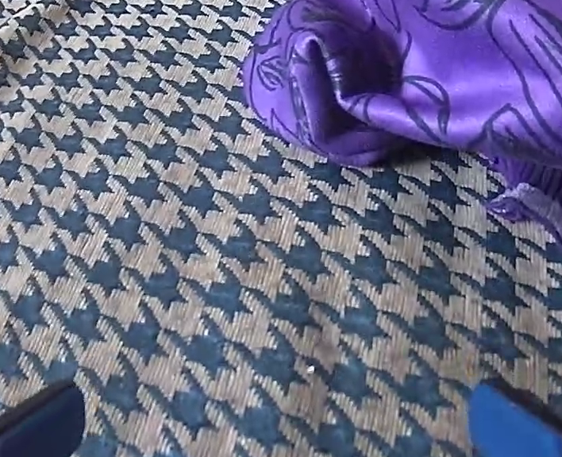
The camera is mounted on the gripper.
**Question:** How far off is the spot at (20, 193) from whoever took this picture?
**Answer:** 25.1 centimetres

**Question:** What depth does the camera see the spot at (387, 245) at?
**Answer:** 22.1 centimetres

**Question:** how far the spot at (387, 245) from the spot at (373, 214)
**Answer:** 1.6 centimetres

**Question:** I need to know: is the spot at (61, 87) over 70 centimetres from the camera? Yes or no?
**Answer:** no

